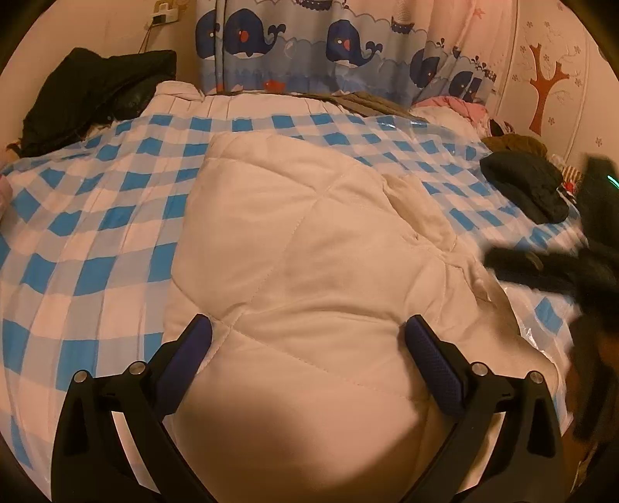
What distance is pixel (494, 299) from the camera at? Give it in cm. Looks like 13.1 cm.
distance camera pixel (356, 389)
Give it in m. Around 0.088 m.
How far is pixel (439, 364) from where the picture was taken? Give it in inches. 2.9 in, roughly.
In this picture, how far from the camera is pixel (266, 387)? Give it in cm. Estimated at 8.7 cm.
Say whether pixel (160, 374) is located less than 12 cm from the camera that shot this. yep
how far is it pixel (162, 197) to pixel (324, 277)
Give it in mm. Estimated: 319 mm.
